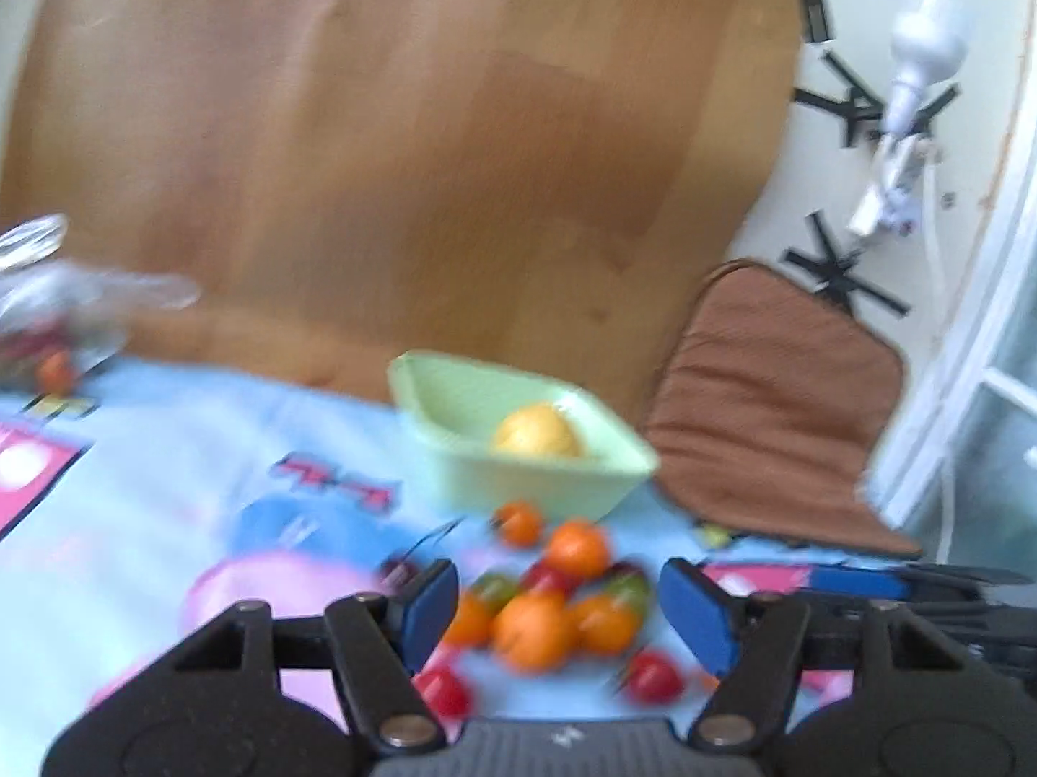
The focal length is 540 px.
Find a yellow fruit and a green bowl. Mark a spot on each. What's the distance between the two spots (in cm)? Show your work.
Yellow fruit: pixel (539, 428), depth ≈ 35.6 cm
Green bowl: pixel (451, 400), depth ≈ 44.7 cm
Offset across the image ≈ 8.4 cm
Depth offset = 44.7 - 35.6 = 9.1 cm
Total distance = √(offset across the image² + depth offset²) = √(8.4² + 9.1²) = 12.4 cm
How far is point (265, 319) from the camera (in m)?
0.413
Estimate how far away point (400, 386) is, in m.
0.349
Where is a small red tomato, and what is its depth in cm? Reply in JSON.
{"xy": [655, 682], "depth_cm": 22.6}
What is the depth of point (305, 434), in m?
0.341
